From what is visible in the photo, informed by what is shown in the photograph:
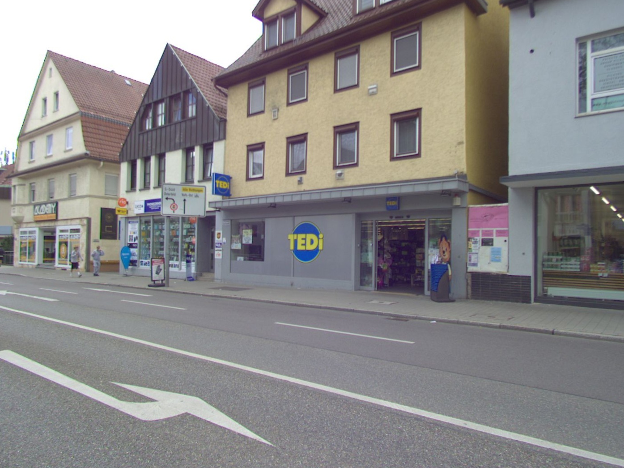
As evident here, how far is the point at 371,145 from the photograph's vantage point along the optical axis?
15.1 m

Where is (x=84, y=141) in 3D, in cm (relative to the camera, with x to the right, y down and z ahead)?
(-1438, -570, 2728)

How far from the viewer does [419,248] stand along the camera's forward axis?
1743 cm

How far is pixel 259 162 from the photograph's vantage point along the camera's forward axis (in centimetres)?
1887

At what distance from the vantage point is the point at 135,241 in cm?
2399

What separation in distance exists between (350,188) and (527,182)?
5.57m

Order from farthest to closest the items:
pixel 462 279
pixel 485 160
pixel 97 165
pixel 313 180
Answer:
1. pixel 97 165
2. pixel 313 180
3. pixel 485 160
4. pixel 462 279

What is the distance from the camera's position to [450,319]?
9944 millimetres

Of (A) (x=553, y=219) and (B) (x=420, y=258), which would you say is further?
(B) (x=420, y=258)

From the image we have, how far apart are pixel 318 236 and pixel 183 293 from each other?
5.23 meters

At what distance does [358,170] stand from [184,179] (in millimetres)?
9951

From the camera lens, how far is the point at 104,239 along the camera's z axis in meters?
27.8

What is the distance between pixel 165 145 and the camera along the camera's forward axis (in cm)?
2219

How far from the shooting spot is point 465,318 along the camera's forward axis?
985 cm

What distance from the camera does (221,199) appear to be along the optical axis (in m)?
19.5

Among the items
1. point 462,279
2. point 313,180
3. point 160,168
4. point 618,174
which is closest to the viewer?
point 618,174

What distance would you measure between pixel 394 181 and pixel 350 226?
2.13m

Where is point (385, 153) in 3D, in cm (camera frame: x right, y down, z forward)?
(240, -256, 1483)

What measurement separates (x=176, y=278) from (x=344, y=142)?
1072 cm

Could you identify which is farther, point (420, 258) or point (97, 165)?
point (97, 165)

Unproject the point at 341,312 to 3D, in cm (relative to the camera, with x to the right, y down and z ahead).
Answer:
(73, 190, 1115)

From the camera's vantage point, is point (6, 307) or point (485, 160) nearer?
point (6, 307)

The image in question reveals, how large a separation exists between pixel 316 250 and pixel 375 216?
8.31ft
